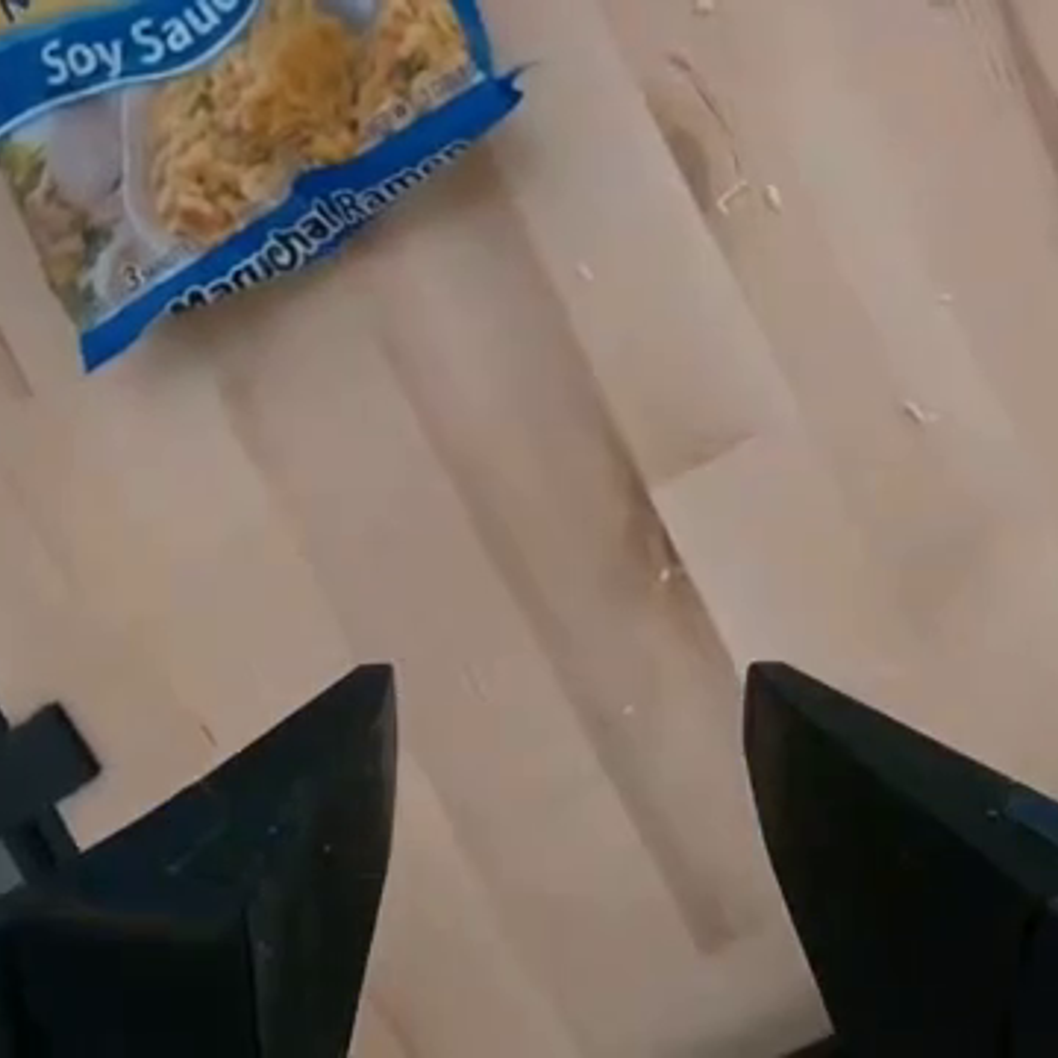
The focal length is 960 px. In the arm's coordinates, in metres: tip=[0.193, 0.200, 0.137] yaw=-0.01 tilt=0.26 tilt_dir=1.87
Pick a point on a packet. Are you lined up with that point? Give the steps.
Packet: pixel (210, 130)
Spot straight below the gripper: (577, 542)
Gap right in the picture ≈ -0.091 m
Gap up in the picture ≈ 0.104 m
Picture right, in the arm's axes = (cos(yaw), sin(yaw)) = (cos(-0.01), sin(-0.01)) = (1.000, -0.010)
Picture up, in the arm's axes = (-sin(yaw), cos(yaw)) = (0.010, 1.000)
Move = gap right × picture right + gap up × picture up = -0.091 × (1.000, -0.010) + 0.104 × (0.010, 1.000) = (-0.090, 0.105) m
Target = tip + move = (0.193, 0.200) + (-0.090, 0.105) = (0.103, 0.305) m
Distance to move = √((-0.090)² + 0.105²) = 0.138 m
Lined up (within 0.02 m)? 0.138 ≥ 0.02, so no
